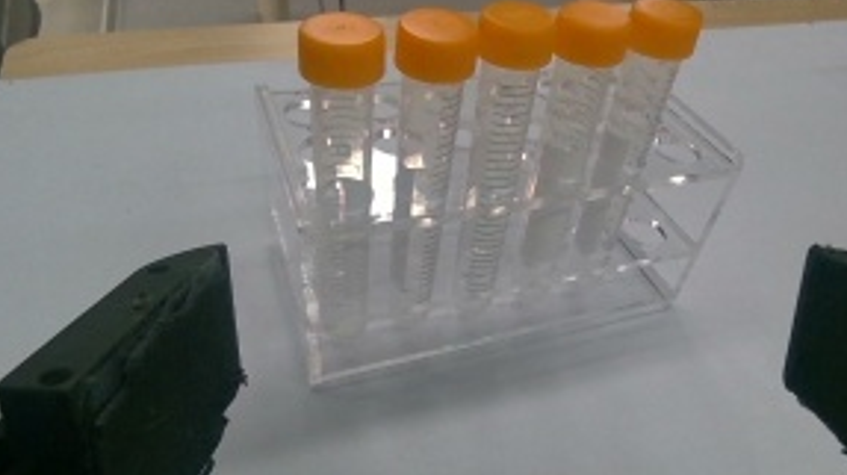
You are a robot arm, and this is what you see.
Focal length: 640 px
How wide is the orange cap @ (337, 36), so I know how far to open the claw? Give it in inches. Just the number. 0.8
